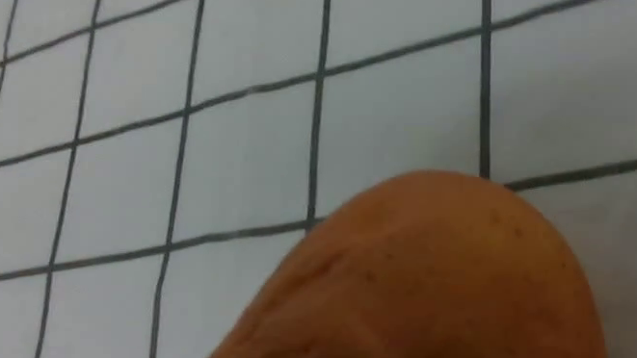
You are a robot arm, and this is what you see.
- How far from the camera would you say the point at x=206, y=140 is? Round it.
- Approx. 25 cm.
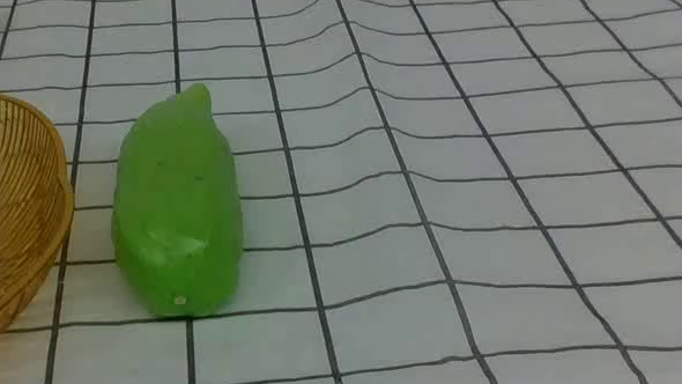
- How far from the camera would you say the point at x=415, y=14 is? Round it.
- Approx. 62 cm.
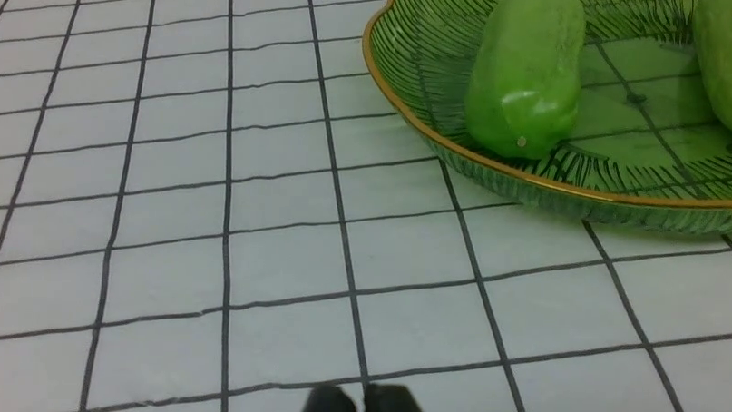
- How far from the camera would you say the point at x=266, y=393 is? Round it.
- Approx. 27 cm.
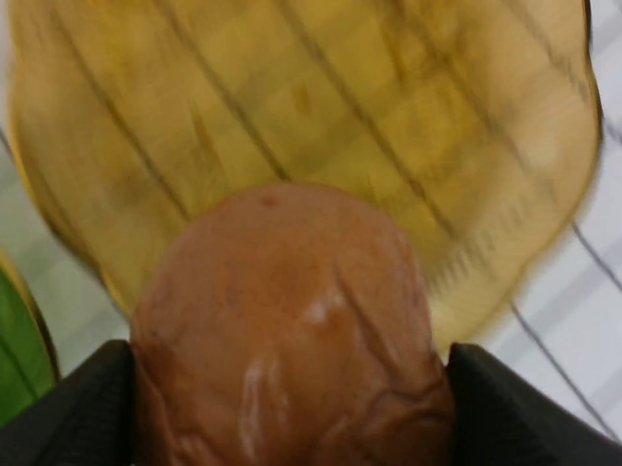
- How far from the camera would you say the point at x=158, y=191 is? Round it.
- Approx. 26 cm.
